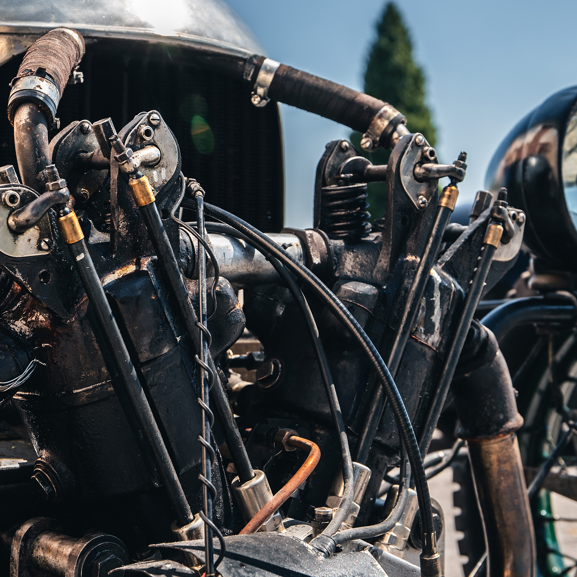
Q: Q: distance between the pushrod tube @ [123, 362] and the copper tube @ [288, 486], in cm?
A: They're about 15.4 cm apart.
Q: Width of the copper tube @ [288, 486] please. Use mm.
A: Maybe 9 mm.
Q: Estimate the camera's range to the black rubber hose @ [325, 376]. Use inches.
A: 41.2 in, roughly.
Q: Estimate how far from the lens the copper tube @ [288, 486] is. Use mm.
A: It's about 971 mm away.
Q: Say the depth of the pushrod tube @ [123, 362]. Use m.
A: 0.935 m or so.
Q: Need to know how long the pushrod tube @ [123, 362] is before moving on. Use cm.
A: Around 23.7 cm, longest side.
